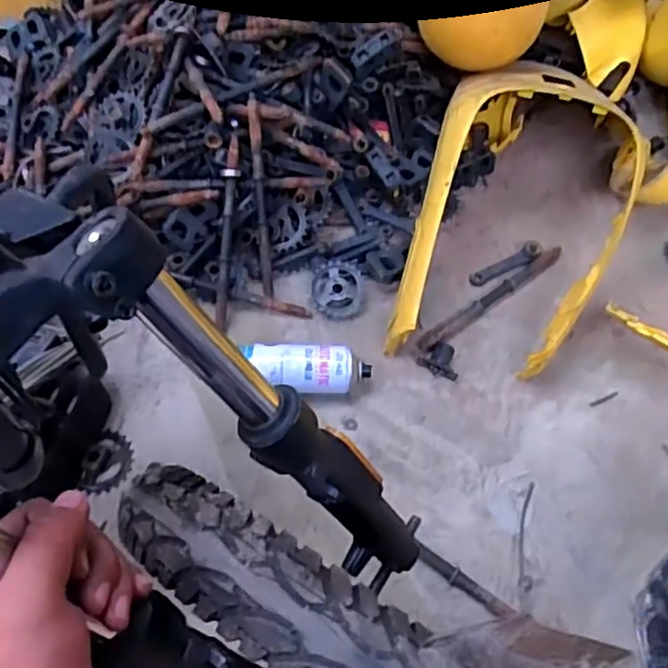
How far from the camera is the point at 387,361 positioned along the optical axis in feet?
3.216

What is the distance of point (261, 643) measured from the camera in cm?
34.0

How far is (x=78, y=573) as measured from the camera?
326mm

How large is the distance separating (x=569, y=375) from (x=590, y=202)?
0.361 metres

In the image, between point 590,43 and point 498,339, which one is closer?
point 498,339

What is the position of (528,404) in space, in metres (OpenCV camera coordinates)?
(0.279, 0.101, 0.965)

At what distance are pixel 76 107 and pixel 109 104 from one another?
0.205 feet

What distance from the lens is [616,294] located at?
3.568 ft

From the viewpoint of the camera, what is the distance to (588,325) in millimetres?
1017

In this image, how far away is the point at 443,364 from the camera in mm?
967

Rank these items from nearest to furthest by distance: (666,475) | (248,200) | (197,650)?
(197,650) → (666,475) → (248,200)

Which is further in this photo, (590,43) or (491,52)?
(590,43)

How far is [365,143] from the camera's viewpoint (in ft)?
3.516

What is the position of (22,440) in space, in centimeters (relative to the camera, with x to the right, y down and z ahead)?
(-24.6, 8.4, 53.3)

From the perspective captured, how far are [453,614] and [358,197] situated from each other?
2.143ft

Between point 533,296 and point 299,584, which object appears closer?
point 299,584

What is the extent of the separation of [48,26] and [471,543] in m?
1.124

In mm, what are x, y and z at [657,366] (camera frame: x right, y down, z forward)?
(482, 49, 1004)

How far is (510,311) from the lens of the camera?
1041mm

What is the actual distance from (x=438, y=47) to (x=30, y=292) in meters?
0.970

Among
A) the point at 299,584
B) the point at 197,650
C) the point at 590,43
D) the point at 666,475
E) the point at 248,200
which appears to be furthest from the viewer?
the point at 590,43

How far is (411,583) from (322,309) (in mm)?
410

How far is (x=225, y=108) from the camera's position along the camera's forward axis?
3.360 ft
